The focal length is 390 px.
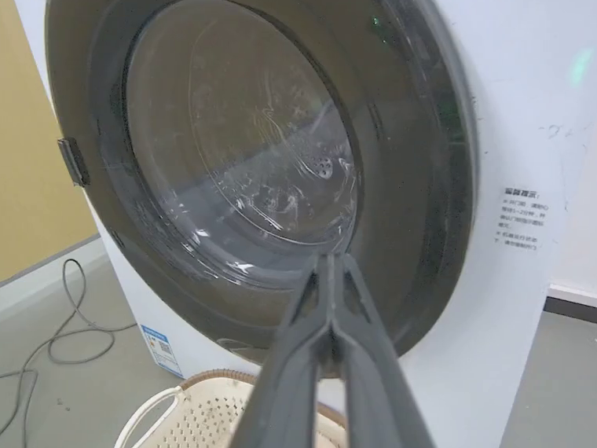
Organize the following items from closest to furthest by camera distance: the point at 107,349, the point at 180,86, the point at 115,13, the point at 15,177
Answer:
the point at 115,13
the point at 180,86
the point at 107,349
the point at 15,177

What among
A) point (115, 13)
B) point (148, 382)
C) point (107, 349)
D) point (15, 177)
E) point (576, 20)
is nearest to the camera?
point (576, 20)

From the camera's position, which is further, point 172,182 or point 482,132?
point 172,182

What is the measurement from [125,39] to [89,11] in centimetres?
3.7

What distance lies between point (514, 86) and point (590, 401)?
2.176 ft

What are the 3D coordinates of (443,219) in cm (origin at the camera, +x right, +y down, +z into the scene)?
(10.3, -0.3, 26.6)

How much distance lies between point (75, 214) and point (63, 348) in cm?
42.0

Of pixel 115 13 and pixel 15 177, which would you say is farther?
pixel 15 177

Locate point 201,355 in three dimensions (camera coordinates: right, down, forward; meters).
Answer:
(-0.162, 0.222, 0.643)

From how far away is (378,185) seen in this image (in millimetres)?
294

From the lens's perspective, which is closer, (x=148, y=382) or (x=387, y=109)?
(x=387, y=109)

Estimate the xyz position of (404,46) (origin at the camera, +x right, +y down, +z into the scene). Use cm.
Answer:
(6.5, -10.8, 23.5)

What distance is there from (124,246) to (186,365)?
277 millimetres

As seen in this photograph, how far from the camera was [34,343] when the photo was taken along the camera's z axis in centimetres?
92.2

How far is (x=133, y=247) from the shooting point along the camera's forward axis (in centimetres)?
52.7

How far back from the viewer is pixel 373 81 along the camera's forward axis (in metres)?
0.259

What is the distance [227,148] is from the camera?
463 mm

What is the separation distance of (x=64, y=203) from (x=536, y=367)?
1247 mm

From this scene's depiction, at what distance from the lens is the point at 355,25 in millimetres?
250

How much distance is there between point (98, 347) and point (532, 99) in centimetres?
96.2

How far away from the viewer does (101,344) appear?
2.930ft

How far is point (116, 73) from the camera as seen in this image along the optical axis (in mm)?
434

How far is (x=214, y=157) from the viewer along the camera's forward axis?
1.573 ft
